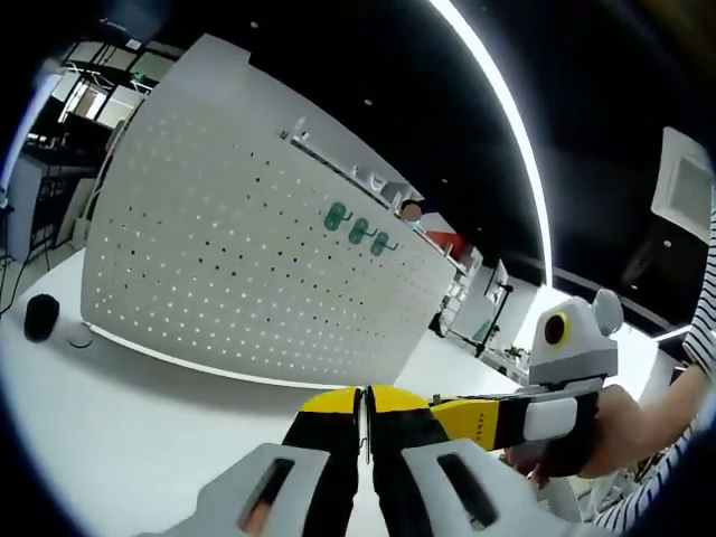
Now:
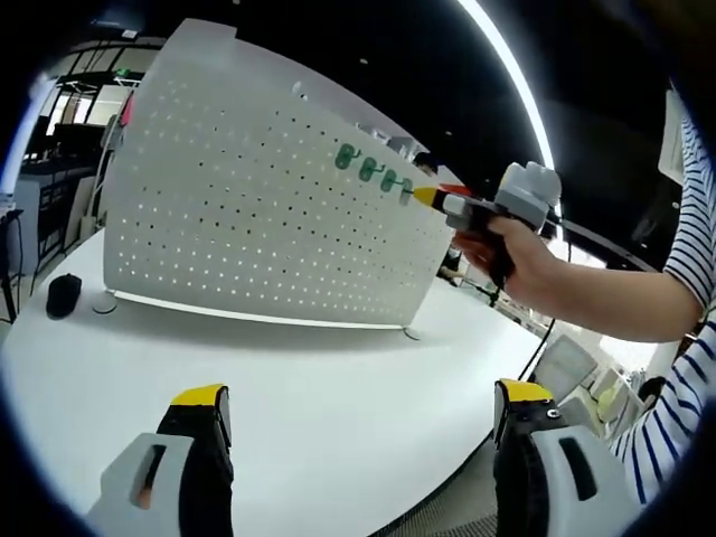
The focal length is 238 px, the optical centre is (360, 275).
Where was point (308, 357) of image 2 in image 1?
[283, 421]
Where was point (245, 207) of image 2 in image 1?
[225, 263]
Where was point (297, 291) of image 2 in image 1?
[275, 352]
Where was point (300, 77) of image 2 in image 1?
[304, 111]
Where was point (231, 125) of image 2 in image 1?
[217, 171]
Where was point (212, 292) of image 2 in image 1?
[187, 344]
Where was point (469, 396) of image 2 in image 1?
hidden
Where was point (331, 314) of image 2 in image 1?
[310, 376]
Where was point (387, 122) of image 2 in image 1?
[385, 166]
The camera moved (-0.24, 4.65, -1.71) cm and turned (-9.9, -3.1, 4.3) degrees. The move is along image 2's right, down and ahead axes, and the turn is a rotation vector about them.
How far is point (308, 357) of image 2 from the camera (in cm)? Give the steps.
Same point in image 1: (283, 421)
Lens distortion: too large to triangulate
Depth ≈ 36.3 cm
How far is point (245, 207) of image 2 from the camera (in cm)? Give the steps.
Same point in image 1: (225, 263)
Lens distortion: too large to triangulate
Depth ≈ 30.7 cm
